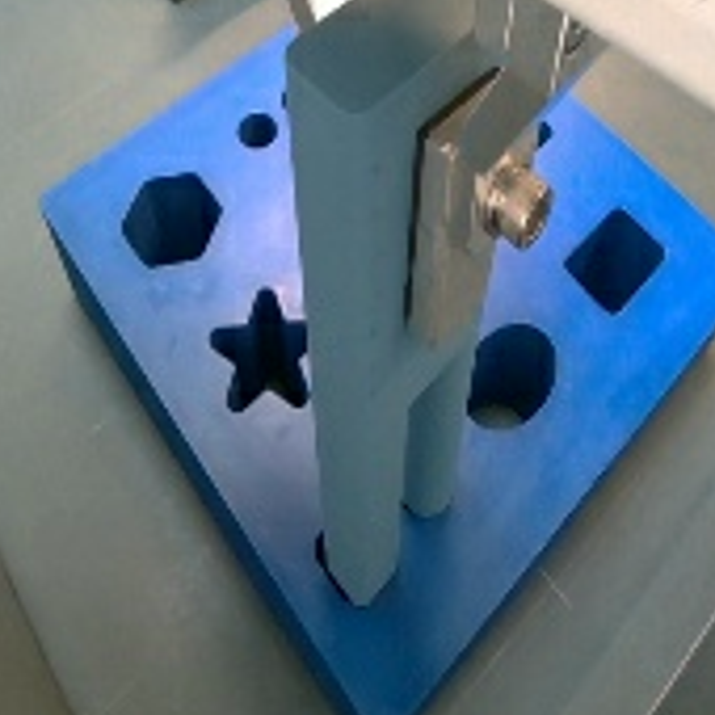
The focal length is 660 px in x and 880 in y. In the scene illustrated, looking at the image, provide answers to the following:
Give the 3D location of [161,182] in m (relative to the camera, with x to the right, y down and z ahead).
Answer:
(-0.090, -0.060, 0.306)

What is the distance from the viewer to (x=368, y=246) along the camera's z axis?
0.126 m

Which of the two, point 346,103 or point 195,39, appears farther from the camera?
point 195,39

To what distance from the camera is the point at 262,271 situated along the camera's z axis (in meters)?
0.282

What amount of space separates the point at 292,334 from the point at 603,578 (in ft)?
0.509

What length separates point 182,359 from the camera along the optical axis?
26.2 centimetres

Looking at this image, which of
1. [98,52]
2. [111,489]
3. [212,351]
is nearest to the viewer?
[212,351]

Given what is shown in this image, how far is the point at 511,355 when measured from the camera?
287 mm

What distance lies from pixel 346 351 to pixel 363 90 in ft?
0.169

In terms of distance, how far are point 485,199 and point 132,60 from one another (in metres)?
0.357

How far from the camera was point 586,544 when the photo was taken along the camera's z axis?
287 mm

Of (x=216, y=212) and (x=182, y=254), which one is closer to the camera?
(x=216, y=212)

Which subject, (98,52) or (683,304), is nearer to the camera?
(683,304)

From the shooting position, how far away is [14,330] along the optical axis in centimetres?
32.6

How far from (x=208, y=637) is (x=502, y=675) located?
0.395 ft

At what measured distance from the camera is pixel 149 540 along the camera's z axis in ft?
0.926

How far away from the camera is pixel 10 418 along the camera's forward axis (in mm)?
305

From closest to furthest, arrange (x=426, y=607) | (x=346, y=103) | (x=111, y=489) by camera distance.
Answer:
(x=346, y=103), (x=426, y=607), (x=111, y=489)

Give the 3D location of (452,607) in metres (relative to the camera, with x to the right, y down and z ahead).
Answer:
(0.033, 0.065, 0.224)

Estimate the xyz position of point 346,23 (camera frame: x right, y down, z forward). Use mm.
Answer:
(-2, -45, 120)

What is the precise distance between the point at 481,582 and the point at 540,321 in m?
0.091

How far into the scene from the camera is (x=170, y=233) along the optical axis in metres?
0.323

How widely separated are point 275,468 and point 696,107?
32.8 cm
